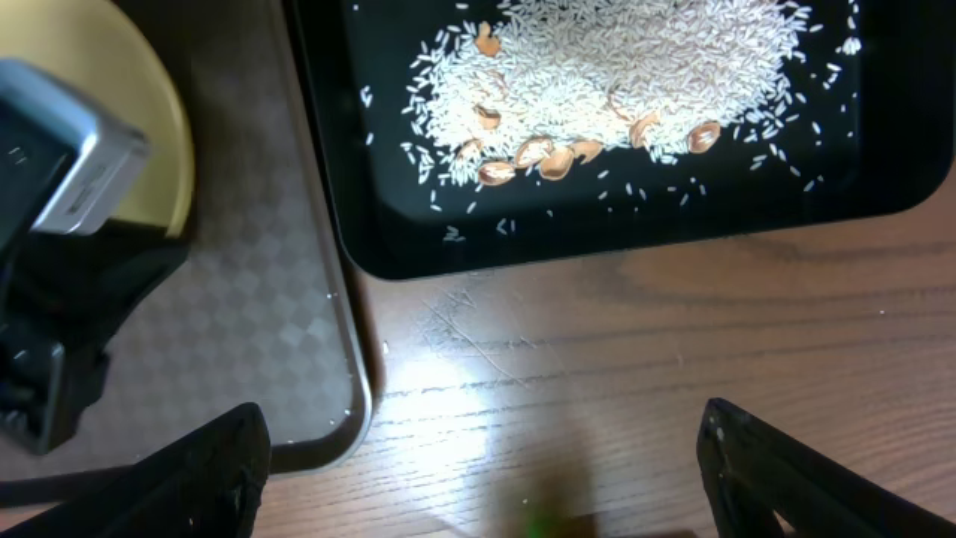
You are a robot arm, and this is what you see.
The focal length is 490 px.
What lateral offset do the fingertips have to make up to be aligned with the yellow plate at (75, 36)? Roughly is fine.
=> 21 cm left
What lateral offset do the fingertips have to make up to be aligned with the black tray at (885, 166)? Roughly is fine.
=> 21 cm right
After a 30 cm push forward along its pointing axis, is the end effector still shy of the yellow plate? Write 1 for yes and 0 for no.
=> 0
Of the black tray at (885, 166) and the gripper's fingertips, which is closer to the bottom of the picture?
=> the gripper's fingertips
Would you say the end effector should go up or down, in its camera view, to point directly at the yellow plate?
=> up
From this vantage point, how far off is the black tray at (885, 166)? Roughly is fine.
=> 24 cm
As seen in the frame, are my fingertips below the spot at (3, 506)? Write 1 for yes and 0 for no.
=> 0
